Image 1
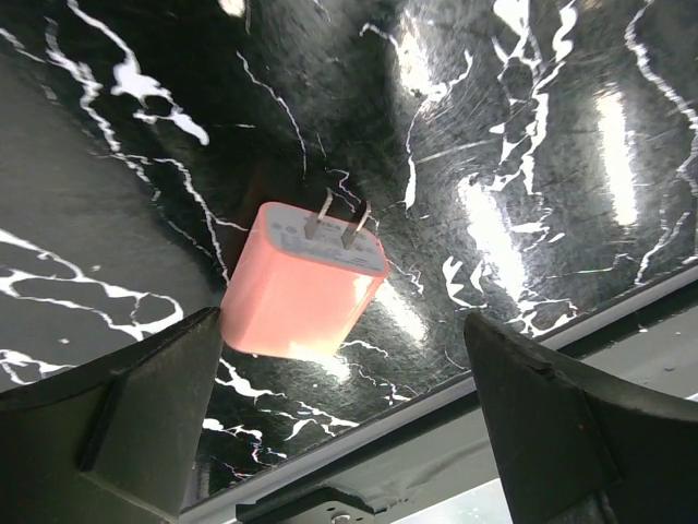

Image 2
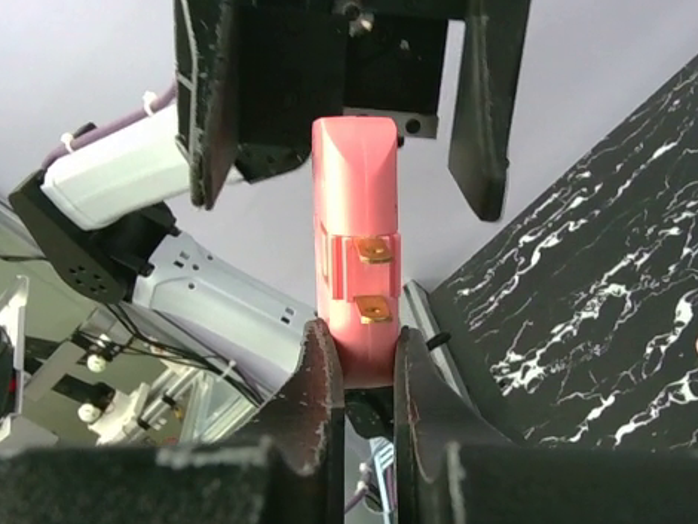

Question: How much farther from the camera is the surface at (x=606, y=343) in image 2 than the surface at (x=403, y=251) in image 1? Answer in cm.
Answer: 35.8

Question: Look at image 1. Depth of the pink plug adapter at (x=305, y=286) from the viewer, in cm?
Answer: 12.4

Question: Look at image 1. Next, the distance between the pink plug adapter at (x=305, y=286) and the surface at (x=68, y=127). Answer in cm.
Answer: 7.4

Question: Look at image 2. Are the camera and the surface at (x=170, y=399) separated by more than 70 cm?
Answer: yes

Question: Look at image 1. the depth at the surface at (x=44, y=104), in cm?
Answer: 10.2

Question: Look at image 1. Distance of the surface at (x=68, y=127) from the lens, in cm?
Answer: 10.7

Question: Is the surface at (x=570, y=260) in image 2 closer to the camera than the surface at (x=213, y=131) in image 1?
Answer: no

